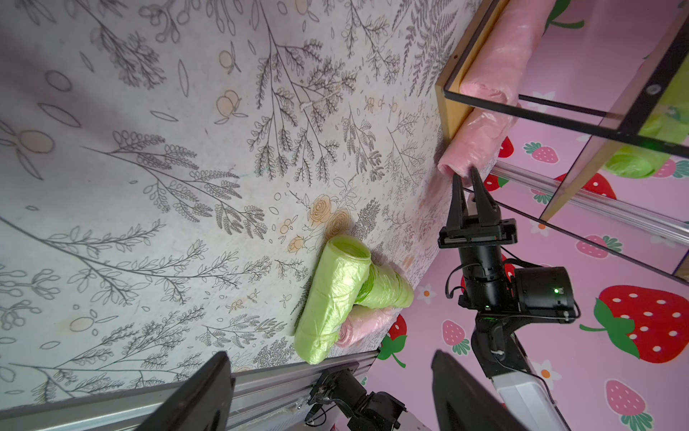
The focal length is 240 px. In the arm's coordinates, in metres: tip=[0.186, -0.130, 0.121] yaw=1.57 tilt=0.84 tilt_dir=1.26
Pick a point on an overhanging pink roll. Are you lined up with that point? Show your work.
Overhanging pink roll: at (473, 145)
Going straight down, the gripper lands at: (208, 228)
Offset right in the image ~ 0.350 m
Offset up in the image ~ -0.043 m (measured parallel to the ground, though from here the point appears above the landing spot)
Image right, in the arm's axes = (cos(yaw), sin(yaw)) = (cos(1.57), sin(1.57)) = (0.001, 1.000)
Image up, in the arm's axes = (-sin(yaw), cos(yaw)) = (-1.000, 0.001)
Move = offset right * image right + offset up * image up = 0.350 * (0.001, 1.000) + (-0.043) * (-1.000, 0.001) = (0.043, 0.350) m
New position = tip + move = (0.186, -0.130) + (0.043, 0.350) = (0.229, 0.220) m
Length of the move = sqrt(0.043**2 + 0.350**2) = 0.353 m
Lined up (within 0.02 m)? 0.353 >= 0.02, so no
